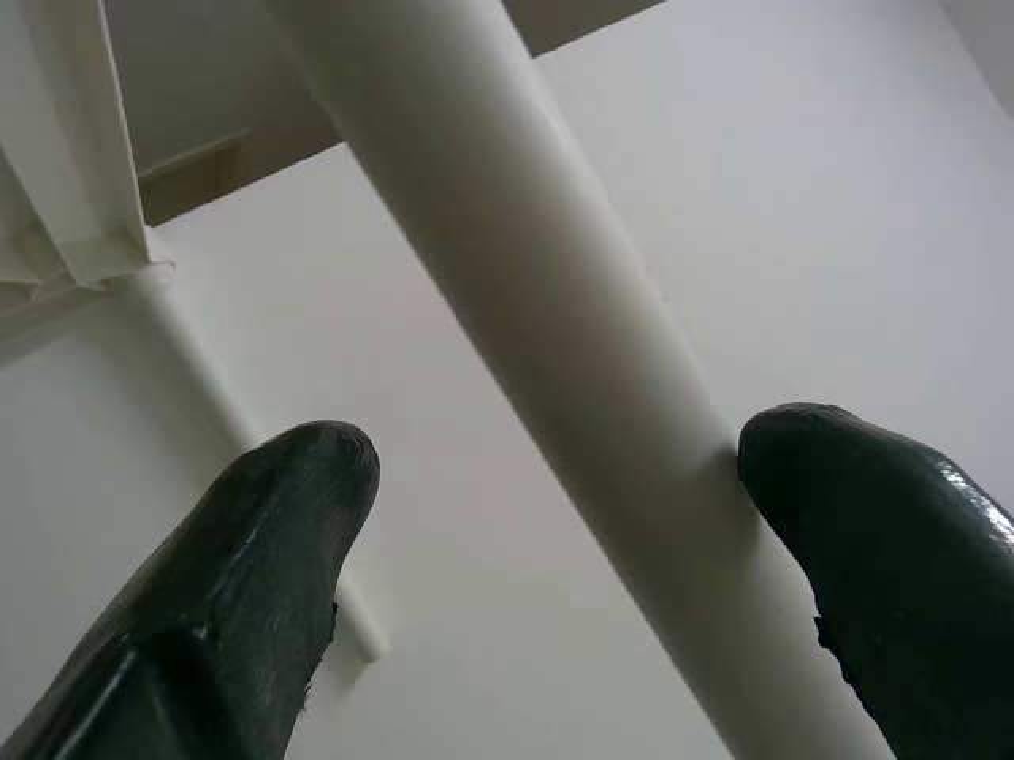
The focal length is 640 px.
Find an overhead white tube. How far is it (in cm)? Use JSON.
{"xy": [434, 95], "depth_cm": 7.5}
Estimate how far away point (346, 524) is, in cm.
8.6
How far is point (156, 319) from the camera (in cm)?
54.0
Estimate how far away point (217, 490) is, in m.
0.071
